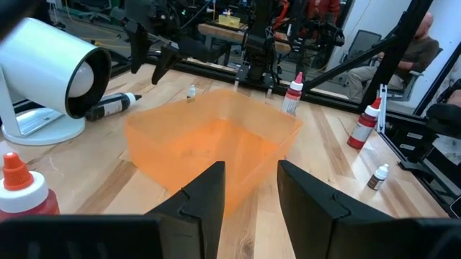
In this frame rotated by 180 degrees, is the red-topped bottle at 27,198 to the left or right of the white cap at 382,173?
Right.
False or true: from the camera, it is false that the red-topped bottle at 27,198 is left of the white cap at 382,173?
False.
